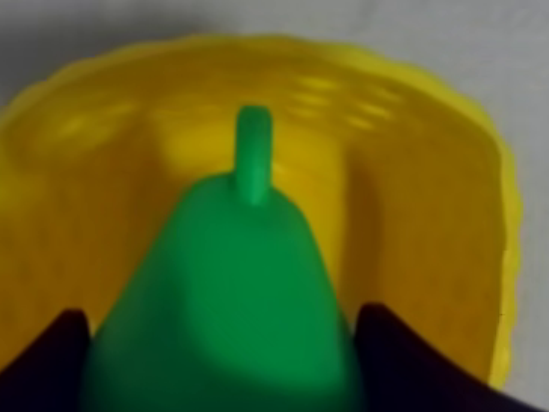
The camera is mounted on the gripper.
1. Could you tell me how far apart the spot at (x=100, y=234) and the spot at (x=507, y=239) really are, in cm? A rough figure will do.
Around 18 centimeters
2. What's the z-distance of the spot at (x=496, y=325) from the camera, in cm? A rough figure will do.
Around 17 centimeters
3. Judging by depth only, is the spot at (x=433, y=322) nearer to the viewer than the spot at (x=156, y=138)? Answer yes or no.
Yes
